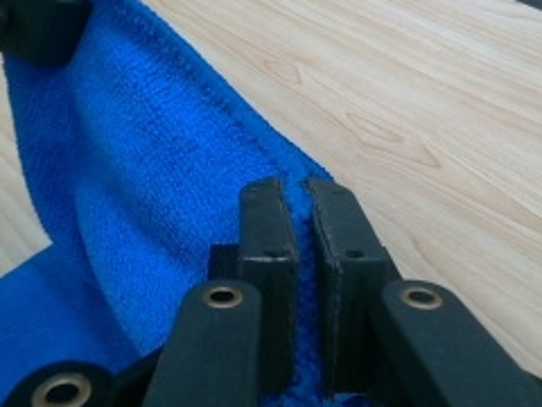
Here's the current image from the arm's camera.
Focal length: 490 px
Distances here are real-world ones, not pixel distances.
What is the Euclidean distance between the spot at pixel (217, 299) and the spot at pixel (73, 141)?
9.7 cm
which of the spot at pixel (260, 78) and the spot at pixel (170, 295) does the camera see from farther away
the spot at pixel (260, 78)
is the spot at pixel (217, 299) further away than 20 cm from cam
no
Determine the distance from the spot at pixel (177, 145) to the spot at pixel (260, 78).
21.5 cm
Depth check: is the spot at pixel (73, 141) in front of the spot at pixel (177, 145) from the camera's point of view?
no
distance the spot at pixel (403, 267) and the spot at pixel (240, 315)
17.5 cm
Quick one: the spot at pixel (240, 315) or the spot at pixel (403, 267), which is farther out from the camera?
the spot at pixel (403, 267)
